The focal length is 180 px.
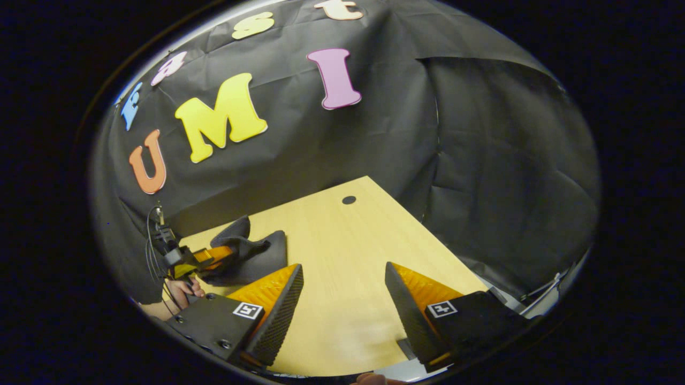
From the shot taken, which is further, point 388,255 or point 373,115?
point 373,115

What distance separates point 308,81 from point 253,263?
2.363ft

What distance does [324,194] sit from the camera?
727 millimetres

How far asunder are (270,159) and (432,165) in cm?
74.8

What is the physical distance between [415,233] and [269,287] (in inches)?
16.57

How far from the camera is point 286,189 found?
696 mm

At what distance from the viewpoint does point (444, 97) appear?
1.766 feet

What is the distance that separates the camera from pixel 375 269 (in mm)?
369

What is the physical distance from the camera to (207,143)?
48.3cm

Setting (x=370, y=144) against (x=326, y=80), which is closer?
(x=326, y=80)

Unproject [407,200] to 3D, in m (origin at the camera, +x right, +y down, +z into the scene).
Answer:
(0.339, 0.023, 0.872)

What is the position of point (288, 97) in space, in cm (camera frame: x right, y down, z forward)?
(-19.9, -40.5, 49.7)

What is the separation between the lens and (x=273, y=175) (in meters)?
0.64

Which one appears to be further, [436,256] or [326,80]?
[326,80]

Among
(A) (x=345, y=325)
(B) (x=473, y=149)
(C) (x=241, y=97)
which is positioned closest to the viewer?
(A) (x=345, y=325)

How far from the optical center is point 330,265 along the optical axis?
0.41m

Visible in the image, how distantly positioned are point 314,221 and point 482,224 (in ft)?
2.76

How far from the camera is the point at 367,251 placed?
425 millimetres

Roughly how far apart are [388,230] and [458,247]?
75.9cm

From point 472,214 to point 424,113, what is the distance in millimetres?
625

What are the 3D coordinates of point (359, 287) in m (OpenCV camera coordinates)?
(0.035, 0.231, 0.335)

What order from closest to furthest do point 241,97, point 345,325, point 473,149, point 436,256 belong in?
1. point 345,325
2. point 436,256
3. point 241,97
4. point 473,149

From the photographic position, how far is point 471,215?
72.3cm
